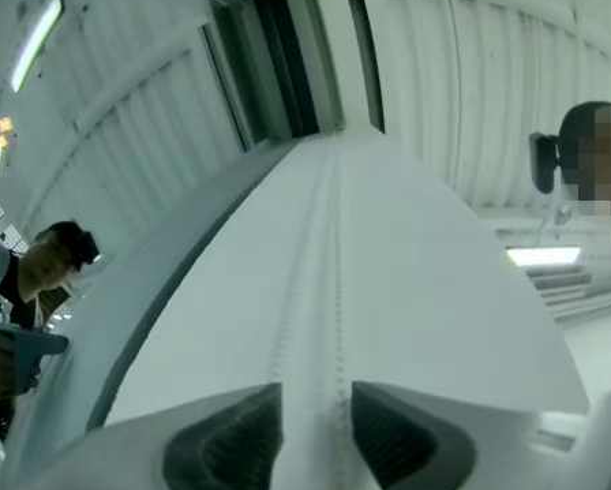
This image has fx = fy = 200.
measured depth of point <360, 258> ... 7.1 inches
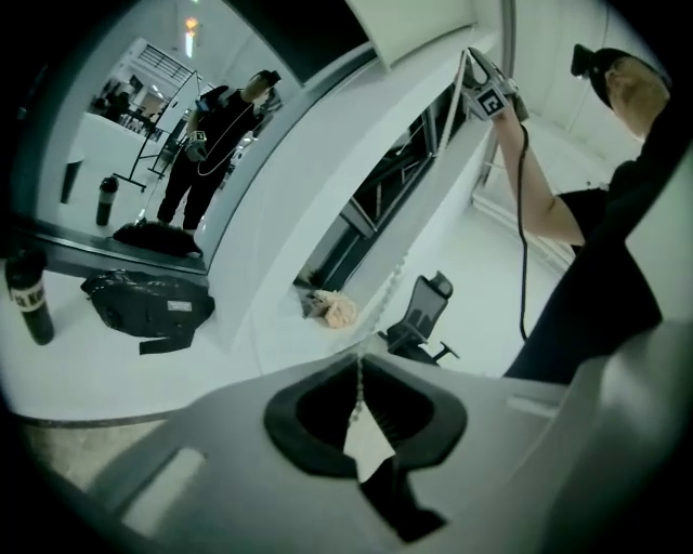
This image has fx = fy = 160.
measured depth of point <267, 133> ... 19.7 inches
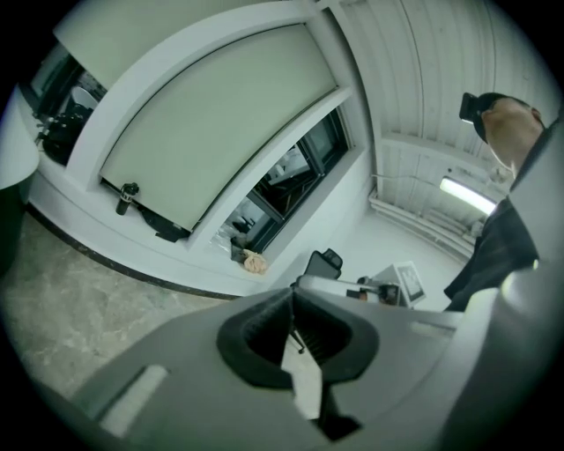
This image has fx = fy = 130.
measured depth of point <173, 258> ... 27.8 inches
